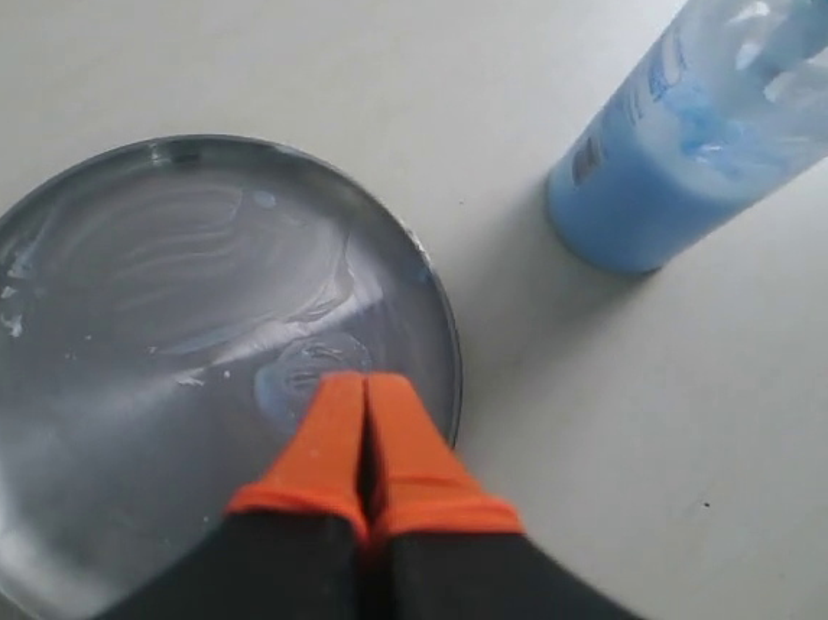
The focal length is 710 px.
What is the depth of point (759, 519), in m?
0.374
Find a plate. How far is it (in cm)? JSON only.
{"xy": [142, 327], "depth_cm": 36.8}
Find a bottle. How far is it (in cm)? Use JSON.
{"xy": [717, 120], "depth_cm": 28.8}
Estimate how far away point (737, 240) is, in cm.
43.6
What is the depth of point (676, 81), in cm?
29.7
